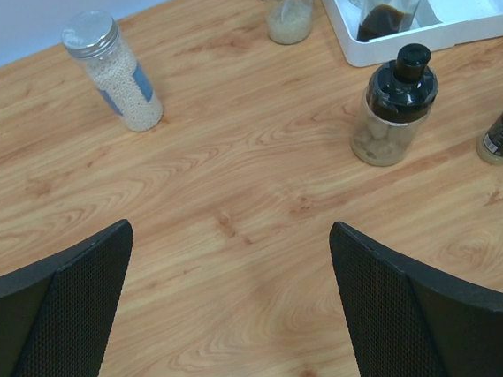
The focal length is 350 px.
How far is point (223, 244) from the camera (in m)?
0.384
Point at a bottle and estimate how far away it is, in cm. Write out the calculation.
Position in the image: (400, 92)
Edge pixels: (365, 90), (426, 119)
Apparent size = √((426 - 365)² + (119 - 90)²) = 68 px
Physical size ≈ 6.2 cm
Distance = focal length · physical size / apparent size = 350 · 6.2 / 68 = 31.9 cm
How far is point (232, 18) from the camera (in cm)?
53.8
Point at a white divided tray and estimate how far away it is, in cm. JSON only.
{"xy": [463, 8], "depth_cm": 46.2}
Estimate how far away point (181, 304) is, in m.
0.363
